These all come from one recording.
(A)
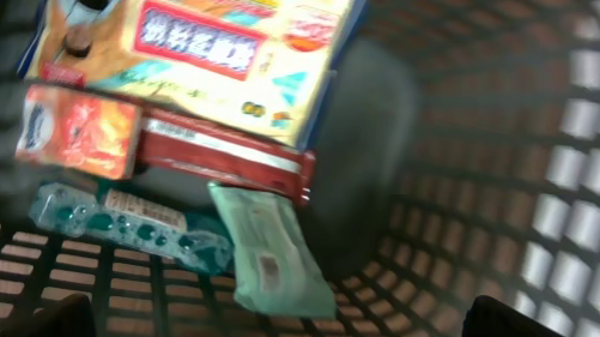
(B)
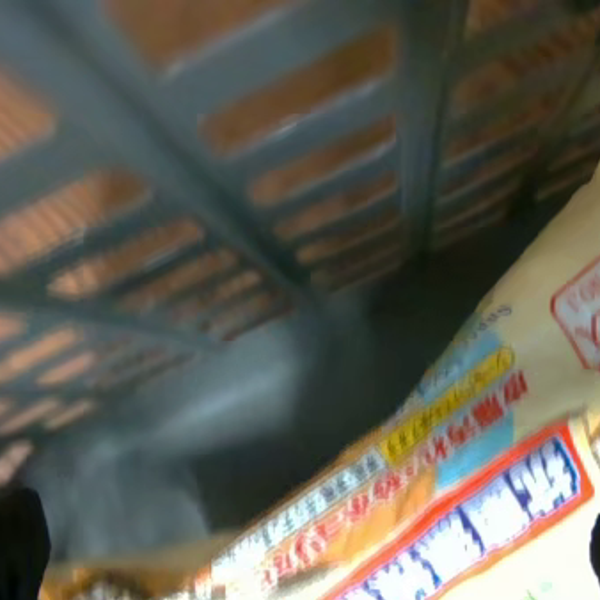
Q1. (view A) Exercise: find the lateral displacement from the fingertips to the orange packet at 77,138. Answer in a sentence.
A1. In the left-right direction, the orange packet at 77,138 is displaced from the claw by 0.144 metres to the left.

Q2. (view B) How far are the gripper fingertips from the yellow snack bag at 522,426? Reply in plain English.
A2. Straight-line range from the fingertips to the yellow snack bag at 522,426: 0.067 metres.

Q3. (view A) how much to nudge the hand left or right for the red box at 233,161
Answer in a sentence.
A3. Lining my fingers up with the red box at 233,161 takes a sideways move of 0.037 metres to the left.

